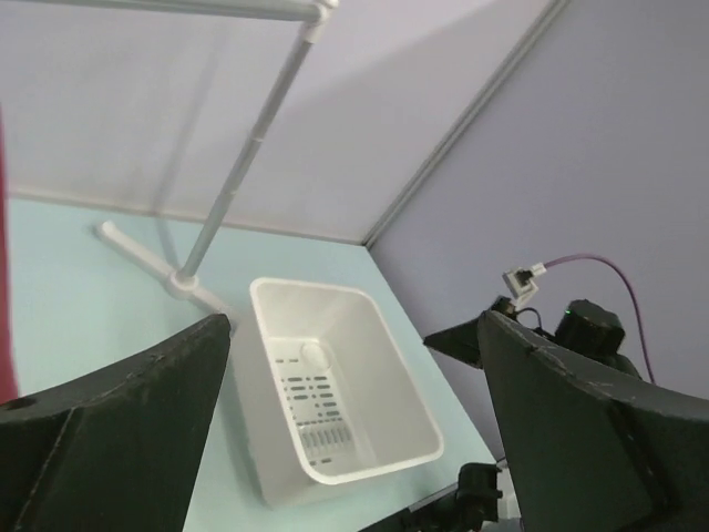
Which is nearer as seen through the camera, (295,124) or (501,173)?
(295,124)

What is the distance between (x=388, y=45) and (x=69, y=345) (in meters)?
0.817

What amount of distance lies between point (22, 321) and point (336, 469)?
530 millimetres

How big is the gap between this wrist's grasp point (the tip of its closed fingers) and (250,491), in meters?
0.601

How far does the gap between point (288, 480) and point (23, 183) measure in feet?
2.334

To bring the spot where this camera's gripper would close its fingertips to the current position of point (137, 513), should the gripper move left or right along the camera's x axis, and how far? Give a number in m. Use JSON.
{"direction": "left", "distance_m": 0.043}

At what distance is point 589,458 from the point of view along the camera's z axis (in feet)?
0.256

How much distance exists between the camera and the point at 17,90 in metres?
0.675

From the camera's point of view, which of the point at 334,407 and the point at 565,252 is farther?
the point at 565,252

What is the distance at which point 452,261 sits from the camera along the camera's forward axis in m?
1.188

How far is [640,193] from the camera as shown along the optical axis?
2.849 ft

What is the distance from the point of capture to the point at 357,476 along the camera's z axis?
22.17 inches

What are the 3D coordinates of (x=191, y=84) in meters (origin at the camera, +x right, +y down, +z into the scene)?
(-0.307, -0.338, 0.788)

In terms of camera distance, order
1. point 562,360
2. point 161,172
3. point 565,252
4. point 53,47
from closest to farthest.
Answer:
point 562,360 < point 53,47 < point 161,172 < point 565,252

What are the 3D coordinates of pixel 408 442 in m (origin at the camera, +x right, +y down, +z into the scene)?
(0.085, 0.296, 0.736)

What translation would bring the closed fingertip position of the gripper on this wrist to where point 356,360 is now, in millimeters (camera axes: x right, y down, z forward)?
(-2, 164, 711)

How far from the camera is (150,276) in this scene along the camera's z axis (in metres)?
0.815

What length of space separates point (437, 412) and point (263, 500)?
1.604ft

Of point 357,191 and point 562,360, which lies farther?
point 357,191

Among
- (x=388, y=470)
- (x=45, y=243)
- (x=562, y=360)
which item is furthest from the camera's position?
(x=45, y=243)

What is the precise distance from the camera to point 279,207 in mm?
1123

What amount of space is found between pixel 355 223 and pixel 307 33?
2.568 feet

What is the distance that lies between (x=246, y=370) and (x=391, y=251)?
2.471ft

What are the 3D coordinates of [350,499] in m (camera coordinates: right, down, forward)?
(-0.013, 0.385, 0.720)

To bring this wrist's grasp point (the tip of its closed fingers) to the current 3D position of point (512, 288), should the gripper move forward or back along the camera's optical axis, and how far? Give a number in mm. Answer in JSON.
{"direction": "forward", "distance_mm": 466}

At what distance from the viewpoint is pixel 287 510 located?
64.7 cm

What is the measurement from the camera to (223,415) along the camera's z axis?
698mm
